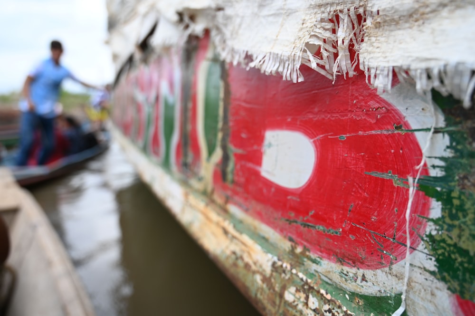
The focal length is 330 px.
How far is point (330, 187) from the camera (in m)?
1.416
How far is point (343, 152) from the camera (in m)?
1.376
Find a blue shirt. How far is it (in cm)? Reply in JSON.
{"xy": [46, 87], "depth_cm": 404.1}
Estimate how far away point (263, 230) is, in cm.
166.9
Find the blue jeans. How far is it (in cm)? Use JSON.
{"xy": [29, 137], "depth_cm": 425.3}
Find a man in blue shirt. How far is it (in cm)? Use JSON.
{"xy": [42, 105], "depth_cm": 408.8}
